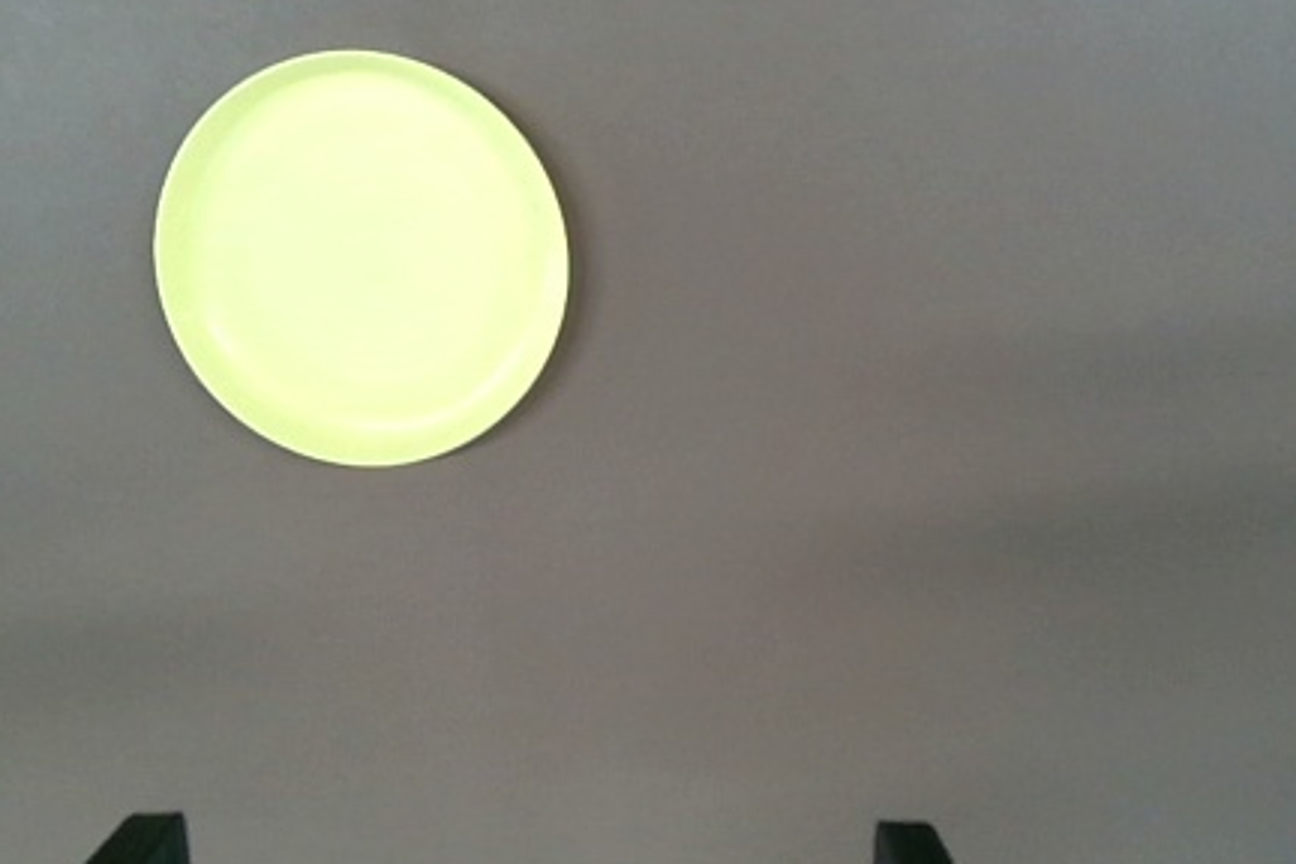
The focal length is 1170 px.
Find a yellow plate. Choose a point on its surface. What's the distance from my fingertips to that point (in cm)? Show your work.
Where the fingertips would meet: pixel (546, 850), depth ≈ 16.4 cm
Yellow plate: pixel (358, 220), depth ≈ 52.6 cm
Ahead = object depth − fingertip depth = 52.6 − 16.4 = 36.2 cm
Right of the fingertips ≈ -10.9 cm
Down from the fingertips ≈ -15.4 cm
Straight-line distance = √(ahead² + right² + down²) = √(36.2² + (-10.9)² + (-15.4)²) = 40.8 cm
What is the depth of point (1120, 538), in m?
0.562
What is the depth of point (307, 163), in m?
0.520
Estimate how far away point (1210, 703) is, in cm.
58.2
